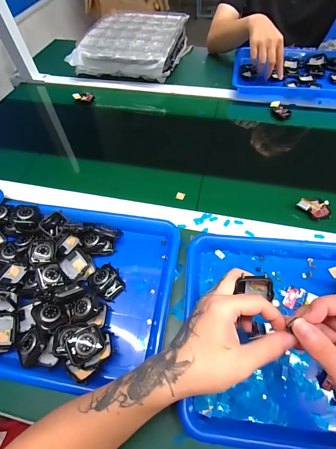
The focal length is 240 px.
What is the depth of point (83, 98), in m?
0.656
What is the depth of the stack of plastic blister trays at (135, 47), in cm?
75.1
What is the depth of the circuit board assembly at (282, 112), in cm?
60.0
